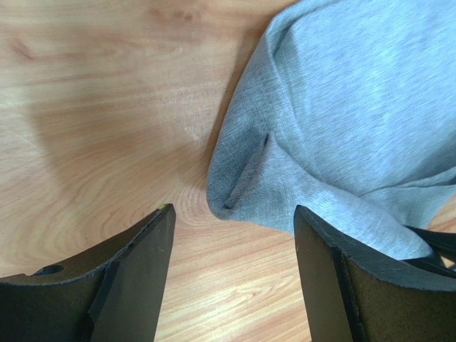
the cloth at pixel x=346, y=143 side relative to gripper (left/right):
Right
the cloth camera distance:
22 centimeters
